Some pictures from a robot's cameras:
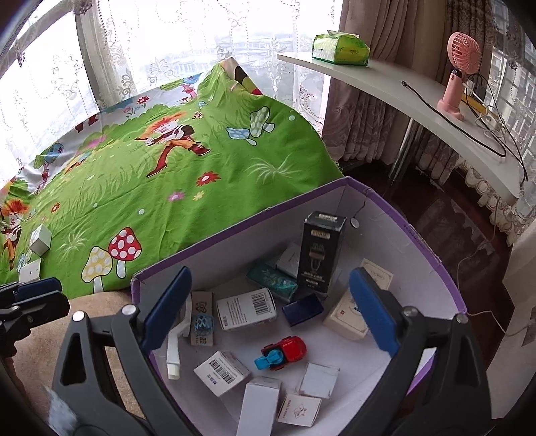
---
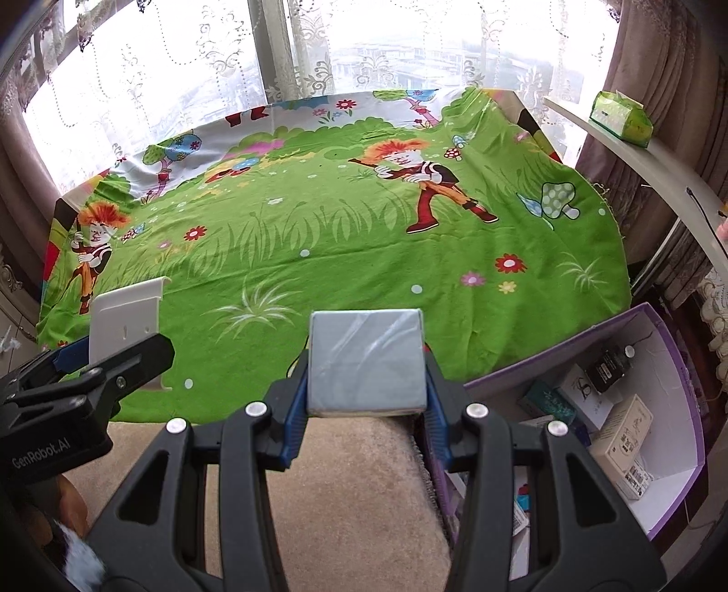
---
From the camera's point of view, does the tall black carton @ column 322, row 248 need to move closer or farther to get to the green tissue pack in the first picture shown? farther
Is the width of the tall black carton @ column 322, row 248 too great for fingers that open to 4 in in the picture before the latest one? nope
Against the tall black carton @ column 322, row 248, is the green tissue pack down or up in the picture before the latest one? up
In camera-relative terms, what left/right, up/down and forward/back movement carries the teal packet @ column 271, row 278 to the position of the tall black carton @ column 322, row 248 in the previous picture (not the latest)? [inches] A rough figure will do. right: 2 in, up: 2 in, back: 2 in
